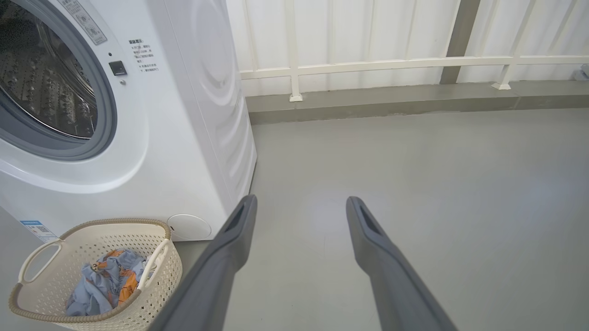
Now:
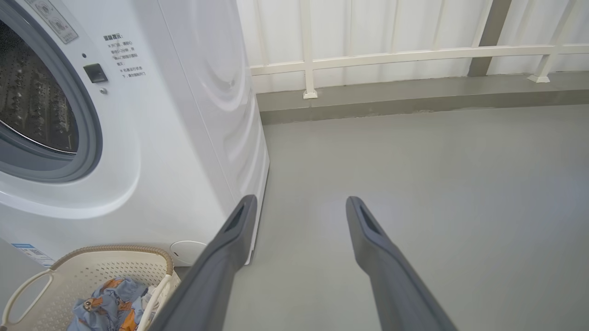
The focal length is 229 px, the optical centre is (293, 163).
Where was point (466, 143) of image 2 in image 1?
[432, 141]
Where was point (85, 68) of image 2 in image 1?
[110, 64]
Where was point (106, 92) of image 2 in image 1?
[124, 83]
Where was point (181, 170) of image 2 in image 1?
[181, 148]
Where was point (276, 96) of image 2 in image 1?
[265, 99]
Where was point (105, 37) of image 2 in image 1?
[129, 41]
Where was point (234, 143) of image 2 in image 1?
[225, 133]
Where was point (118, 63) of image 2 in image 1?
[138, 61]
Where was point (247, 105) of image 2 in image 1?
[236, 103]
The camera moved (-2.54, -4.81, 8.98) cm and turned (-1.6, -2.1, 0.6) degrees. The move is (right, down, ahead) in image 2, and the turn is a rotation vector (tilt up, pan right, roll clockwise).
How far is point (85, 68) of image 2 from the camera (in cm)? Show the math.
In image 1: (110, 64)
Lens distortion: too large to triangulate
Depth by eye: about 26.8 cm
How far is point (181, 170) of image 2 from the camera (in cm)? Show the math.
In image 1: (181, 148)
Lens distortion: small
Without the rotation = (181, 148) rotated by (1.6, 2.1, -0.6) degrees = (191, 143)
Shift in y = 143 - 170 = -27 px
Pixels from centre = 143 - 163 = -20 px
Depth = (focal length * move down - pixels from centre * move ahead) / shift = (229 * (-4.81) - (-20) * 8.98) / (-27) = (-1101.49 - (-179.6)) / (-27) = -921.89 / (-27) = 34.1 cm
